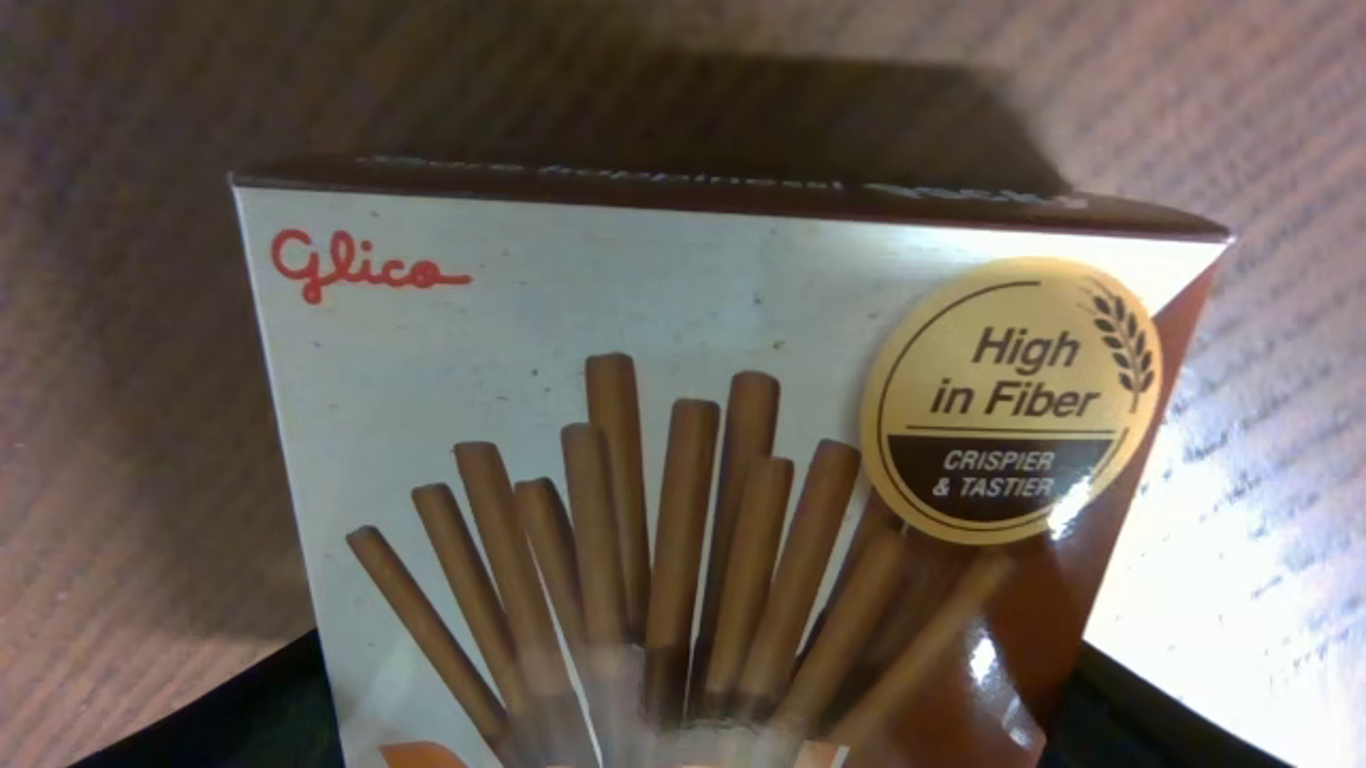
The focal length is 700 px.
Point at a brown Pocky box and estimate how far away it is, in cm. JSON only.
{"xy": [718, 423], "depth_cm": 6.0}
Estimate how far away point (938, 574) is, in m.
0.065
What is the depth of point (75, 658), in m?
0.100
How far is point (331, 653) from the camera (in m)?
0.069
